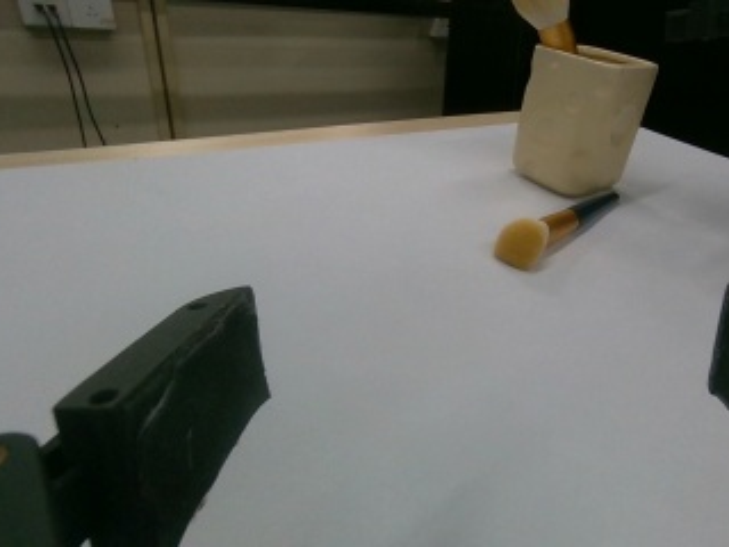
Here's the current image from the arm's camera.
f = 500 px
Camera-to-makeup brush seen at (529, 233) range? 30.5 centimeters
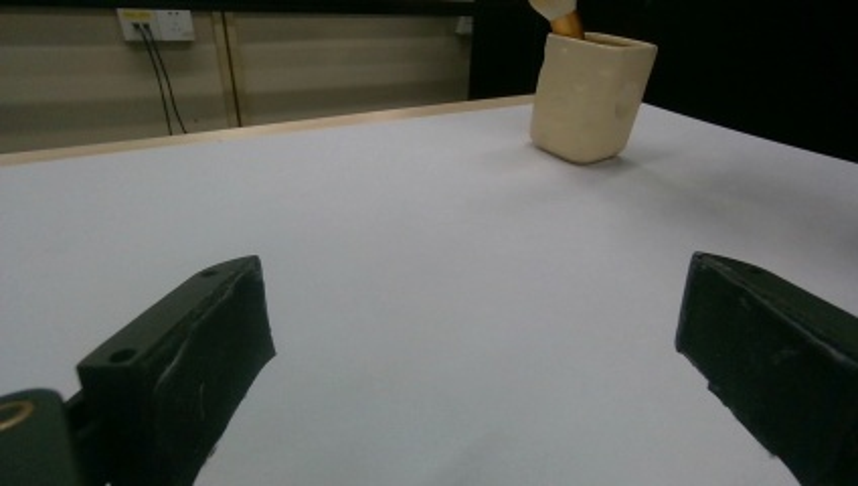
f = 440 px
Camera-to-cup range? 38.3 centimeters
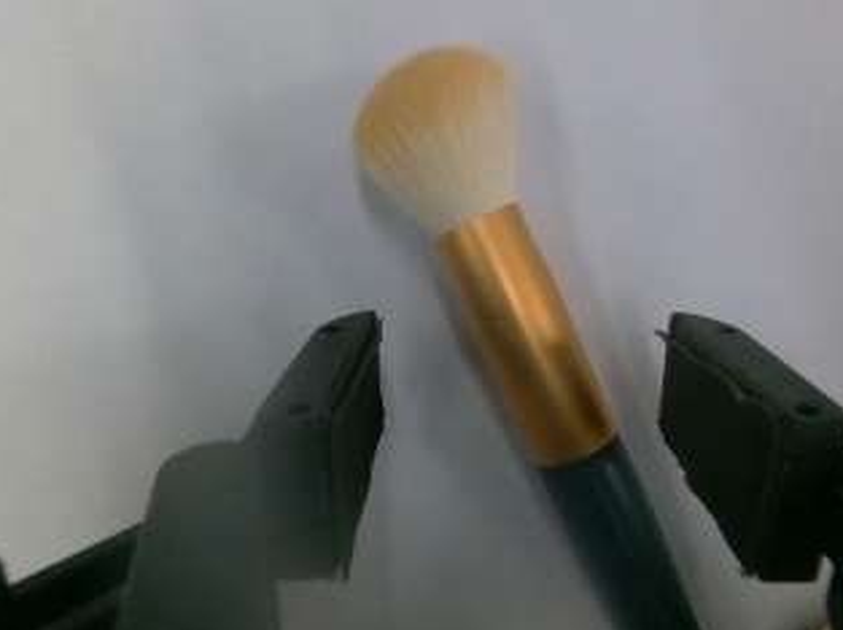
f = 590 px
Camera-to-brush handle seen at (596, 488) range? 10.6 centimeters
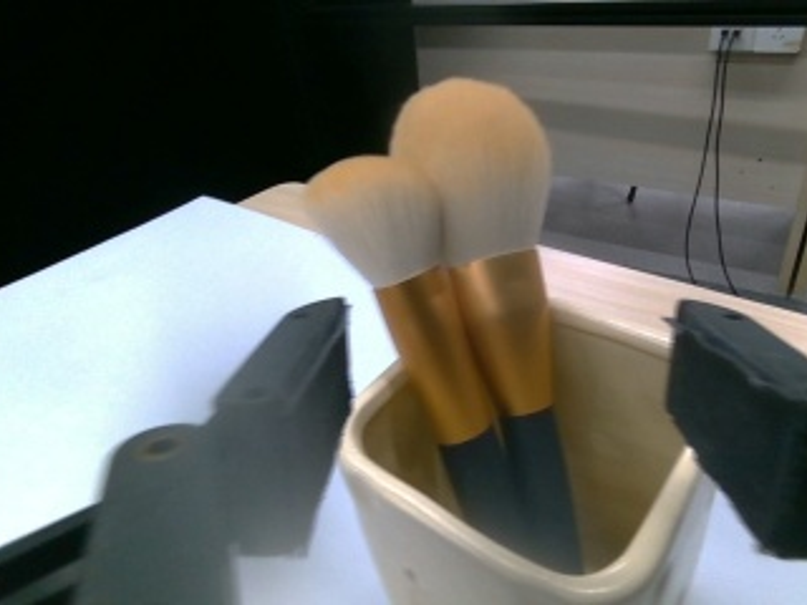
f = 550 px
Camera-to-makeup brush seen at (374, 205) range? 13.2 centimeters
